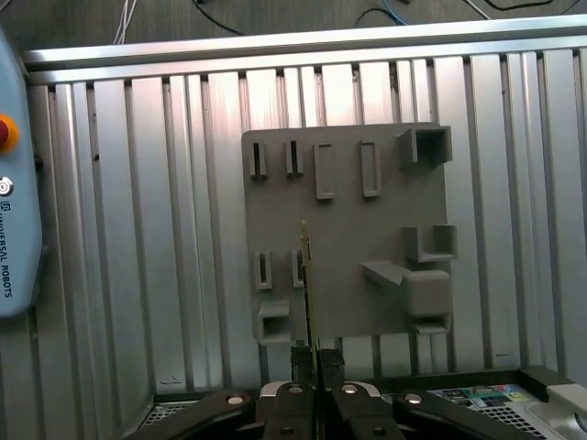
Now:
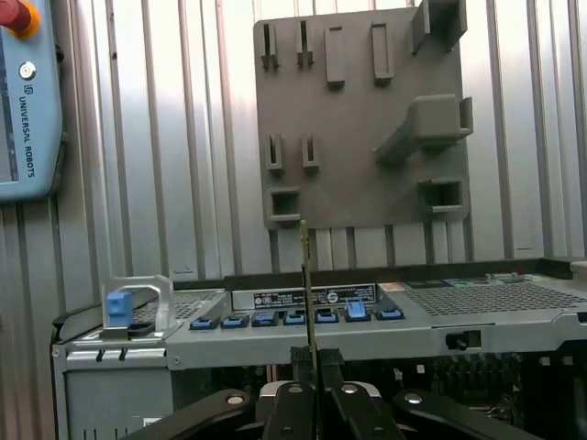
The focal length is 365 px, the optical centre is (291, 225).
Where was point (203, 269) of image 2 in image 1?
[191, 378]
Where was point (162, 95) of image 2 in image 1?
[148, 201]
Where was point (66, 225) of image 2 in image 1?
[45, 334]
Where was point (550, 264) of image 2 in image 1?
[527, 378]
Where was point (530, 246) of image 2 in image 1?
[508, 352]
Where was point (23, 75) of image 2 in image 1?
[1, 192]
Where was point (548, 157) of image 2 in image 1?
[525, 268]
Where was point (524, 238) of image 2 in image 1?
[502, 346]
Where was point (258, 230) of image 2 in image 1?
[246, 339]
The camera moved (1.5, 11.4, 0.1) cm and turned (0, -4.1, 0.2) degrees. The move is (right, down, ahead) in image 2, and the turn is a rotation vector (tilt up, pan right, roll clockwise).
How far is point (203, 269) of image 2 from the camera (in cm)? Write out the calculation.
Same point in image 1: (191, 378)
Lens distortion: small
With the camera's turn undone = (191, 378) rotated by (0, 4.1, -0.2) degrees = (219, 376)
Parallax in y = 376 - 269 = 107 px
Pixels from centre = 376 - 225 = 151 px
Depth = (focal length * move down - pixels from centre * move ahead) / parallax = (365 * 11.4 - 151 * 0.1) / 107 = (4161 - 15.1) / 107 = 4145.9 / 107 = 38.7 cm
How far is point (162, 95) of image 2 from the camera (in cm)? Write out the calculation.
Same point in image 1: (148, 201)
Lens distortion: small
With the camera's turn undone = (148, 201) rotated by (0, 4.1, -0.2) degrees = (177, 202)
Parallax in y = 202 - 95 = 107 px
Pixels from centre = 202 - 225 = -23 px
Depth = (focal length * move down - pixels from centre * move ahead) / parallax = (365 * 11.4 - (-23) * 0.1) / 107 = (4161 - (-2.3)) / 107 = 4163.3 / 107 = 38.9 cm
